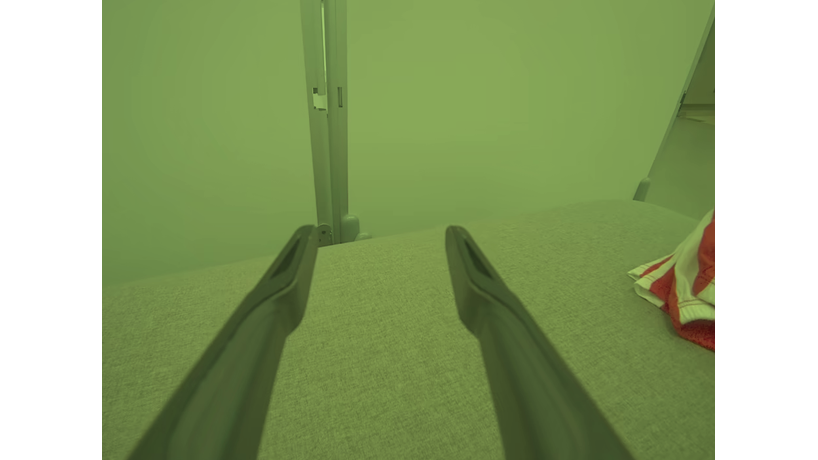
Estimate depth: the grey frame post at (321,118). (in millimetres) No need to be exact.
555
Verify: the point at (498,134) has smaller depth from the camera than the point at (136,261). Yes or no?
No.
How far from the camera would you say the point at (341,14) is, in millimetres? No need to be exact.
494
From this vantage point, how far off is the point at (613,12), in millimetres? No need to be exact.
710
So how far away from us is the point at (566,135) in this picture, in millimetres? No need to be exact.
829
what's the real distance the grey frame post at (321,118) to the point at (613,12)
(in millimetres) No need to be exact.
680
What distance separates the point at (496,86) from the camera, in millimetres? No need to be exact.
681
